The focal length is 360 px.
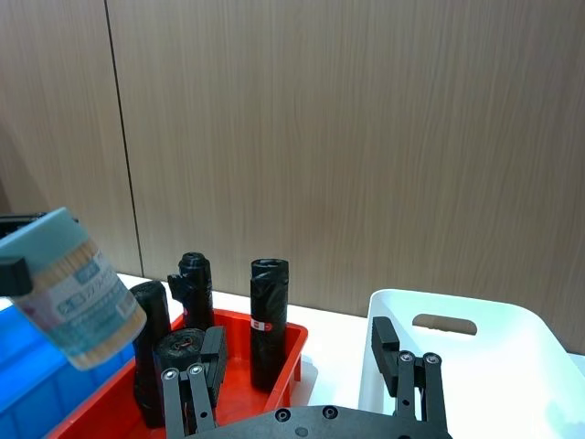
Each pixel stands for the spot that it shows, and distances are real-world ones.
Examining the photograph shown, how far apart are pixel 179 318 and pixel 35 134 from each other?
0.528 m

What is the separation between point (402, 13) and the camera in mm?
469

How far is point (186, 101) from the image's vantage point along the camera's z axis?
0.601m

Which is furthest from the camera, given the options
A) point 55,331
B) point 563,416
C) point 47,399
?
point 47,399

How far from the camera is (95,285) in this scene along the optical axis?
0.193m

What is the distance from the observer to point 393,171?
1.746 feet

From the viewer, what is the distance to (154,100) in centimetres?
61.8

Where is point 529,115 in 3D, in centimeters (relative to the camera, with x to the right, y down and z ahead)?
(30.7, -13.4, 45.8)

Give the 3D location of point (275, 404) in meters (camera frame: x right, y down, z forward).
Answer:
(-0.015, 0.179, 0.346)

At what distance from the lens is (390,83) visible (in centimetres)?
49.8

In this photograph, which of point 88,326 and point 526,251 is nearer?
point 88,326

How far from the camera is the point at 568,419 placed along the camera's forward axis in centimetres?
33.9

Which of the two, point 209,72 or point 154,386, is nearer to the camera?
point 154,386

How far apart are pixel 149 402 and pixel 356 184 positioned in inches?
15.57

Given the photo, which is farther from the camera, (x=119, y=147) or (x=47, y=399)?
(x=119, y=147)

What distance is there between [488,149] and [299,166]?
0.270m

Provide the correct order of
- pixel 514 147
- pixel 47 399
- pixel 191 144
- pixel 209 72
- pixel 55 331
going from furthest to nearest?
pixel 191 144, pixel 209 72, pixel 514 147, pixel 47 399, pixel 55 331

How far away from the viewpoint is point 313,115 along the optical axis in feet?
1.784

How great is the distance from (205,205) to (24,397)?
0.374 meters

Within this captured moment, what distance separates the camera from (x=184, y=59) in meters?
0.581

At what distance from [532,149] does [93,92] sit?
0.710m

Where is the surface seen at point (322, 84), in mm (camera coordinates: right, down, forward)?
(46, -198, 526)

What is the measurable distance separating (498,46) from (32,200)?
899 mm
